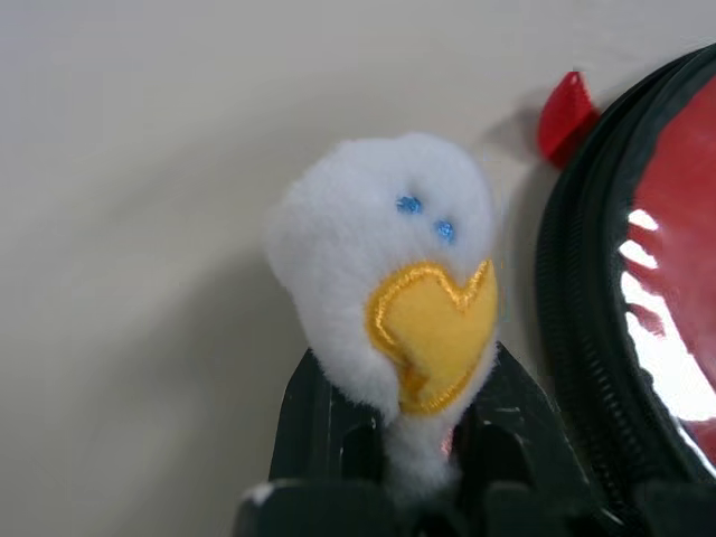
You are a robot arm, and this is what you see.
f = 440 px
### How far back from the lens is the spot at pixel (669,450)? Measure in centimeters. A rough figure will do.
Around 9 centimeters.

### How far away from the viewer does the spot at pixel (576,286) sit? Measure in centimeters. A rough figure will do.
Depth: 10 centimeters.

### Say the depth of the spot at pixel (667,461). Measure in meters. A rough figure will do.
Depth: 0.08 meters.

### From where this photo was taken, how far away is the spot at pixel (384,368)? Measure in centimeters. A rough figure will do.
6 centimeters.

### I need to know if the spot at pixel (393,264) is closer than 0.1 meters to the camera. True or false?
True

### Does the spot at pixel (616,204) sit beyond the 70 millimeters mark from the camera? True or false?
True

